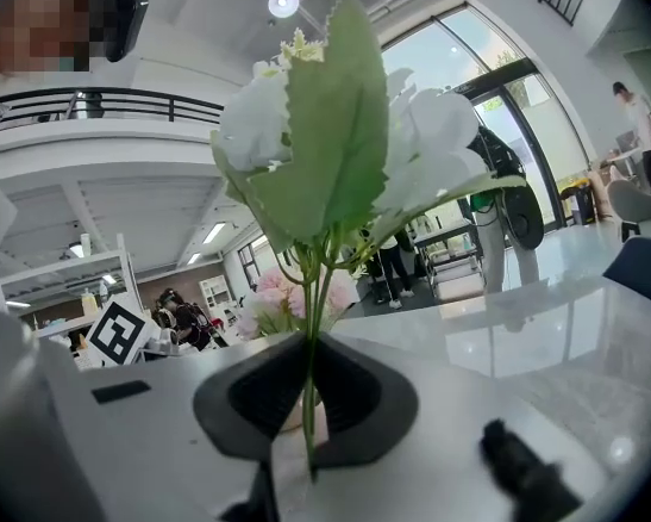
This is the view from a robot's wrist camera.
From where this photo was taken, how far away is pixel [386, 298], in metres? 2.826m
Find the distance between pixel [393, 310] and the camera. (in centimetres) 241.4cm
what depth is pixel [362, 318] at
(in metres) 0.725m
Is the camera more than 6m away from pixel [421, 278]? no
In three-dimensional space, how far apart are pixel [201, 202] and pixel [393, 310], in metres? 3.583m
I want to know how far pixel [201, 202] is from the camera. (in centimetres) 267.0cm
